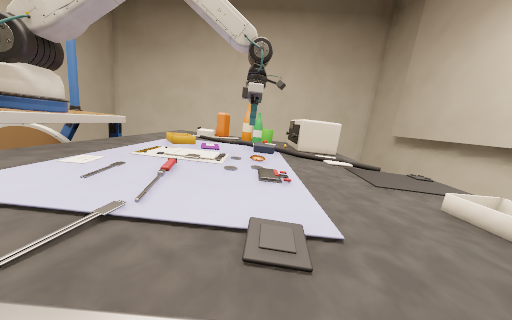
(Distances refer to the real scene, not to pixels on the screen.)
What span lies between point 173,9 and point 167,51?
21.05 inches

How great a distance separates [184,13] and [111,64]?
124.4 cm

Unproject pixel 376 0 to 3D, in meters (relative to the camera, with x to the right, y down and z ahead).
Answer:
(1.619, -2.143, 2.530)

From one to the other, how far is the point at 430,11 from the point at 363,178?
2418 mm

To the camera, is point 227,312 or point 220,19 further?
point 220,19

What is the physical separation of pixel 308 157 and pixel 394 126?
1.940 m

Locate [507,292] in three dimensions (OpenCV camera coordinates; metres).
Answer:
(0.251, 0.132, 0.188)

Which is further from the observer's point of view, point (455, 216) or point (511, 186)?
point (511, 186)

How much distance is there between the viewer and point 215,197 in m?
0.311

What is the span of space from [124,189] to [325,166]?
64.0cm

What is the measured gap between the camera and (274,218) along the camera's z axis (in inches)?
10.43

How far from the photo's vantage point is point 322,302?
0.501 feet

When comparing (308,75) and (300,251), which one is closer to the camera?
(300,251)

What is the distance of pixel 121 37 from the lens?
2.612 m

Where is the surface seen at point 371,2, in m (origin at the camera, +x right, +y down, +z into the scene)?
(1.555, -2.120, 2.534)

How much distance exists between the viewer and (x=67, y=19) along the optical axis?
535 millimetres

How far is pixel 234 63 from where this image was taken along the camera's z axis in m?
2.681

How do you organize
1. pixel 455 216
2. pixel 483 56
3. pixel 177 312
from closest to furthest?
pixel 177 312 < pixel 455 216 < pixel 483 56

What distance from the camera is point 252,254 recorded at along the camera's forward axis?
0.188m

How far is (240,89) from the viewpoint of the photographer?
2752 mm

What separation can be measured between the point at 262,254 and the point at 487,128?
195.1 cm

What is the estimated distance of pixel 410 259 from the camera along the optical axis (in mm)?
221

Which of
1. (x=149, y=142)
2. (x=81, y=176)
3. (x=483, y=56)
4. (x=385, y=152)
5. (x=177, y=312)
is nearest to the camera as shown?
(x=177, y=312)
